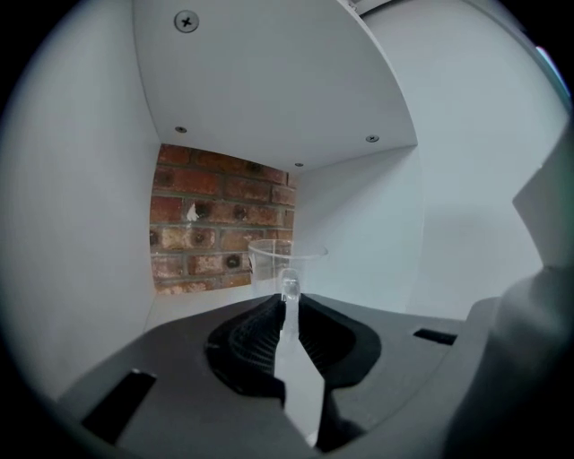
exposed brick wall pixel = 216,225
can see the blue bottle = N
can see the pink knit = N
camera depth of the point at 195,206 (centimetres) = 25
